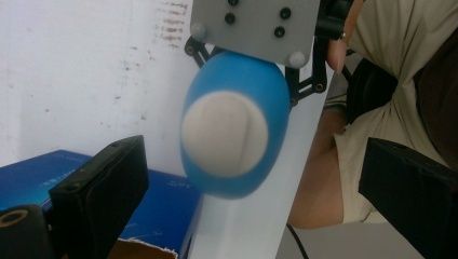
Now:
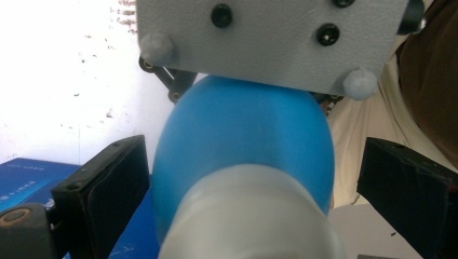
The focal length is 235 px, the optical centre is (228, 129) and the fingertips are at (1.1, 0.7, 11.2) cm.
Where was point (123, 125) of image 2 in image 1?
[155, 127]
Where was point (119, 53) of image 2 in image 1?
[158, 63]
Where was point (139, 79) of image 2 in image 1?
[173, 87]
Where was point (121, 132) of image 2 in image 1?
[152, 133]
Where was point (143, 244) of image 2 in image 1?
[169, 230]
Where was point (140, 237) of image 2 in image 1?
[164, 227]
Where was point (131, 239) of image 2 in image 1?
[156, 227]
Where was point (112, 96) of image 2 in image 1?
[148, 100]
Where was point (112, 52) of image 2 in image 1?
[153, 62]
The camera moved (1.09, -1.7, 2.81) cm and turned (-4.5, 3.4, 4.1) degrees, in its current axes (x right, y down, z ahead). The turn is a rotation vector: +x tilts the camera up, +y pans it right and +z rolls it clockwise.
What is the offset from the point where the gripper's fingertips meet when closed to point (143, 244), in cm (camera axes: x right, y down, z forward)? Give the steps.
Match in image 1: (169, 230)
Lens distortion: small
Without the rotation = (169, 230) rotated by (4.5, -3.4, -4.1) degrees = (163, 215)
Shift in y = 215 - 244 = -29 px
Pixels from centre = 215 - 129 = 86 px
Depth = (focal length * move down - pixels from centre * move ahead) / shift = (235 * (-1.7) - 86 * 2.81) / (-29) = (-399.5 - 241.66) / (-29) = -641.16 / (-29) = 22.1 cm
Right of the camera: about -8.1 cm
Down from the camera: about 11.0 cm
Offset = (right, down, depth) - fingertips = (-8.1, 11.0, 22.1) - (1.1, 0.7, 11.2) = (-9.2, 10.3, 10.9) cm
Between the fingers? no
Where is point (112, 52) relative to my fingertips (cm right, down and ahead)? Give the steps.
Match in image 1: (153, 62)
Lens distortion: small
Without the rotation = (153, 62) rotated by (4.5, -3.4, -4.1) degrees = (130, 46)
Shift in x = 130 - 112 = 18 px
Pixels from centre = 130 - 228 = -98 px
Depth = (focal length * move right - pixels from centre * move ahead) / shift = (235 * 1.09 - (-98) * 2.81) / 18 = (256.15 - (-275.38)) / 18 = 531.53 / 18 = 29.5 cm
Right of the camera = (x - centre x) * depth / focal length = (112 - 228) * 29.5 / 235 = -14.6 cm
Down from the camera = (y - centre y) * depth / focal length = (52 - 129) * 29.5 / 235 = -9.7 cm
Offset = (right, down, depth) - fingertips = (-14.6, -9.7, 29.5) - (1.1, 0.7, 11.2) = (-15.7, -10.4, 18.3) cm
Between the fingers? no
